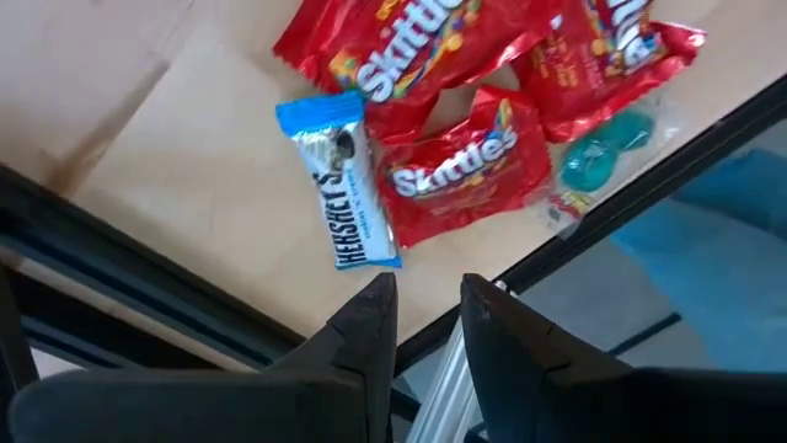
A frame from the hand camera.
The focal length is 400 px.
When listing objects in order starting from the image's right edge, does the black frame rail seen at (113, 292) come after or before the gripper?
after
If a sideways scanning beam hits the black frame rail seen at (113, 292) after the teal sweet seen at (603, 153), is it travelling toward the left or right?
left
Which way should a virtual pan shift the view, right or left, so that the teal sweet seen at (603, 153) drifts toward the centre?
right
If you rotated this photo by 180 degrees, would the teal sweet seen at (603, 153) be the higher of the two, compared with the black frame rail seen at (113, 292)?
no
